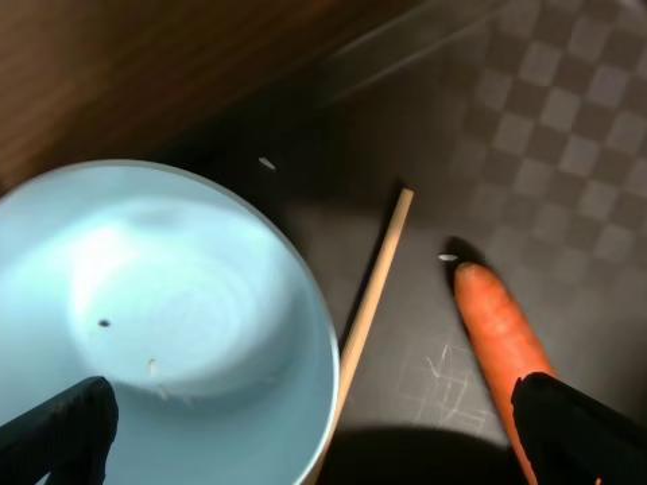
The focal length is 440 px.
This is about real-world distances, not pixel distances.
Going straight from the point at <66, 438> to the point at <89, 400> covers 0.9 centimeters.
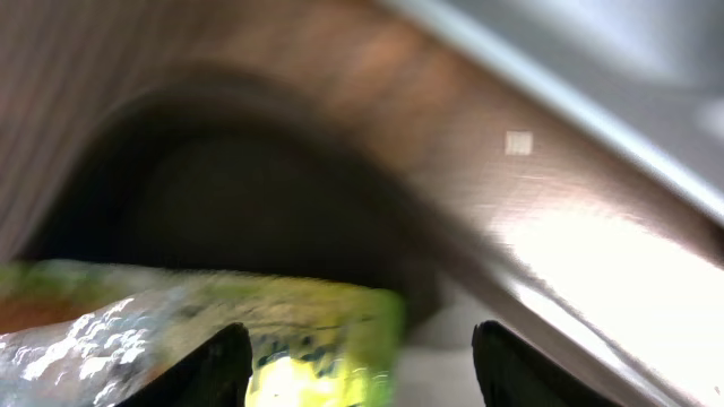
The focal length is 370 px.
Going straight from the point at <74, 345> to the point at <546, 109> covers 14.9 centimeters.
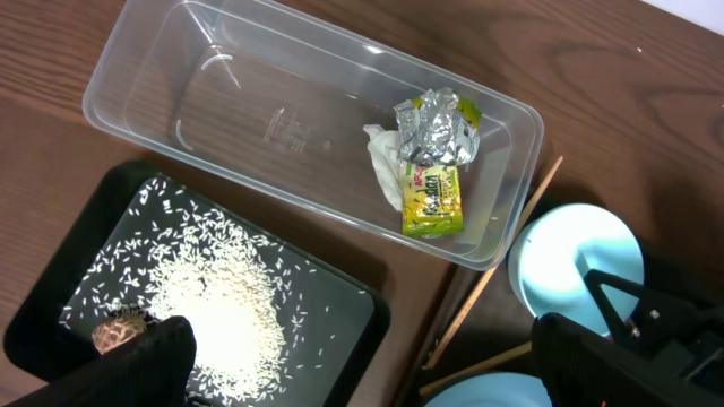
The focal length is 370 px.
Going straight from the point at <522, 196> to the point at <479, 313> covers 13.9 centimeters.
